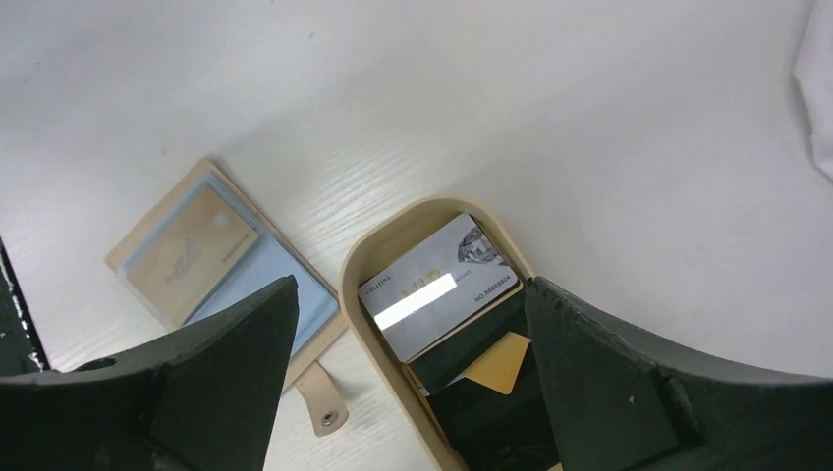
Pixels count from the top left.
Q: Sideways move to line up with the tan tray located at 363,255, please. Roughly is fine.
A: 3 cm to the left.
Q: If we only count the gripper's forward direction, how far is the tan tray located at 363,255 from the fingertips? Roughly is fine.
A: Roughly 7 cm.
